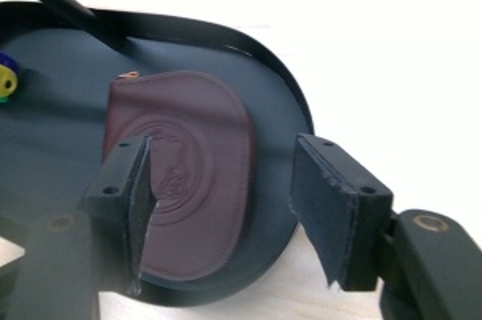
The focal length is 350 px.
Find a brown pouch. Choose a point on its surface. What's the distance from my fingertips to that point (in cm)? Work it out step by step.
Where the fingertips would meet: pixel (219, 160), depth ≈ 11.2 cm
Brown pouch: pixel (181, 108), depth ≈ 18.2 cm
Forward = object depth - fingertip depth = 18.2 - 11.2 = 7.0 cm
Right of the fingertips ≈ -1.4 cm
Down from the fingertips ≈ -2.3 cm
Straight-line distance = √(forward² + right² + down²) = √(7.0² + (-1.4)² + (-2.3)²) = 7.5 cm
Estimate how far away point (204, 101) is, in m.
0.18
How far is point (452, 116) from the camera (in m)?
0.17
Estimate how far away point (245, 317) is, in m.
0.18
